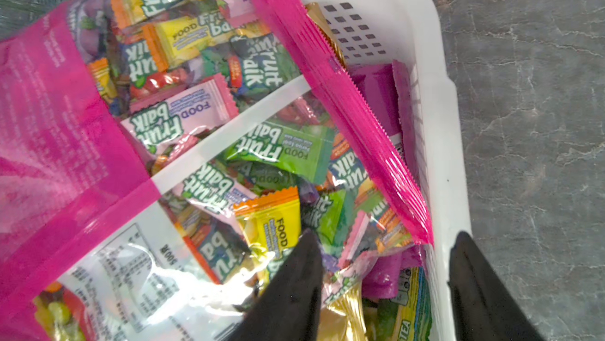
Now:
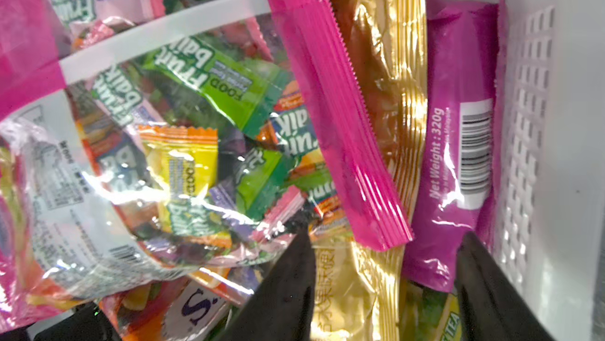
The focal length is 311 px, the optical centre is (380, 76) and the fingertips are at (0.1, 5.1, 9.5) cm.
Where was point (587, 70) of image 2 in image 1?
[438, 102]
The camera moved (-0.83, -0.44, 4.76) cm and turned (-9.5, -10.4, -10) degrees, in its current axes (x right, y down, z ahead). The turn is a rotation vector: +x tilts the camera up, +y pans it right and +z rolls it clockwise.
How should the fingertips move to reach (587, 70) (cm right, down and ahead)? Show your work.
Match in image 1: (438, 102)
Lens distortion: small
Corrected for the turn = (438, 102) rotated by (9.5, 10.4, 10) degrees = (498, 66)
Shift in x = 498 - 587 = -89 px
Pixels from centre = 498 - 380 = 118 px
Depth = (focal length · move right - pixels from centre · move ahead) / shift = (311 · (-0.83) - 118 · 4.76) / (-89) = (-258.13 - 561.68) / (-89) = -819.81 / (-89) = 9.2 cm
Right of the camera = (x - centre x) · depth / focal length = (587 - 380) · 9.2 / 311 = 6.1 cm
Down from the camera = (y - centre y) · depth / focal length = (70 - 76) · 9.2 / 311 = -0.2 cm
Offset = (right, down, depth) - fingertips = (6.1, -0.2, 9.2) - (0.1, 5.1, 9.5) = (6.0, -5.3, -0.3) cm
Between the fingers? no
